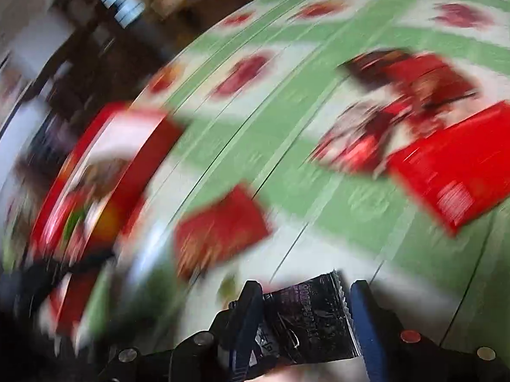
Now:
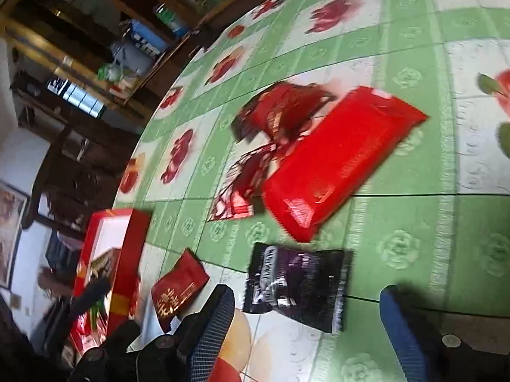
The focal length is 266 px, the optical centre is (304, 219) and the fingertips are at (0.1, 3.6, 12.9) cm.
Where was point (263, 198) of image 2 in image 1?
[390, 163]
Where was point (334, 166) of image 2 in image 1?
[494, 168]
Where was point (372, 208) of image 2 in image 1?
out of view
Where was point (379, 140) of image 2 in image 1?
out of view
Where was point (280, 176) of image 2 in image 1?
[433, 150]
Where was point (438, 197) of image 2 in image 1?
out of view
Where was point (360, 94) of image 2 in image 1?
out of view
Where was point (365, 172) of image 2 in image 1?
out of view
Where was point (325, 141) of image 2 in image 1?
[484, 138]
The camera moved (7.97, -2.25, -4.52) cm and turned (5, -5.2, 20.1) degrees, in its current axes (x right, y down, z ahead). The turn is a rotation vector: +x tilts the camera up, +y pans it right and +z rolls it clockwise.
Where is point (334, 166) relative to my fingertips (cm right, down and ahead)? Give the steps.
In image 1: (494, 168)
Lens distortion: too large to triangulate
Estimated depth ≈ 15.3 cm
Right of the camera = (x - centre x) · depth / focal length = (334 - 304) · 15.3 / 266 = 1.7 cm
Down from the camera = (y - centre y) · depth / focal length = (166 - 219) · 15.3 / 266 = -3.0 cm
From the fingertips = (right, down, depth) - fingertips = (1.7, -3.0, 15.3) - (0.1, 3.6, 12.9) = (1.6, -6.6, 2.4) cm
Is that point where the fingertips would close? no
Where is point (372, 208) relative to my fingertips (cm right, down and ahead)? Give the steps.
In image 1: out of view, so can't triangulate
Estimated depth ≈ 14.5 cm
Right of the camera = (x - centre x) · depth / focal length = (372 - 304) · 14.5 / 266 = 3.7 cm
Down from the camera = (y - centre y) · depth / focal length = (208 - 219) · 14.5 / 266 = -0.6 cm
From the fingertips = (right, down, depth) - fingertips = (3.7, -0.6, 14.5) - (0.1, 3.6, 12.9) = (3.6, -4.2, 1.6) cm
Is that point where the fingertips would close? no
